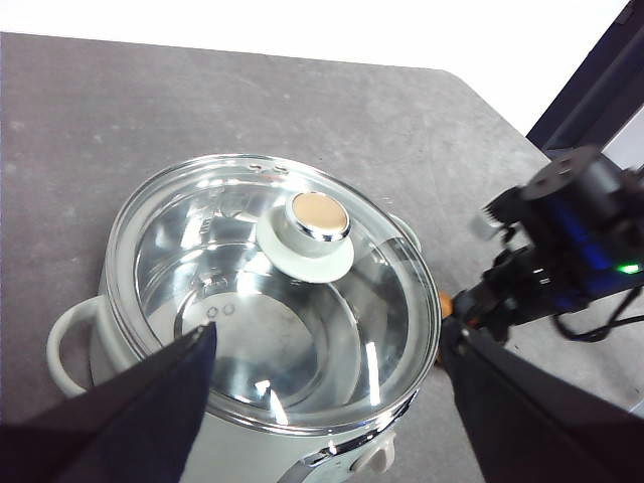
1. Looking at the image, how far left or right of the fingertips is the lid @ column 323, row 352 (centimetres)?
Left: 0.5 centimetres
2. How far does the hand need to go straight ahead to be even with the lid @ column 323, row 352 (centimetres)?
24.1 centimetres
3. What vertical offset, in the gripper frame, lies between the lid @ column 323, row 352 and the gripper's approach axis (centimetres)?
Down: 16.9 centimetres
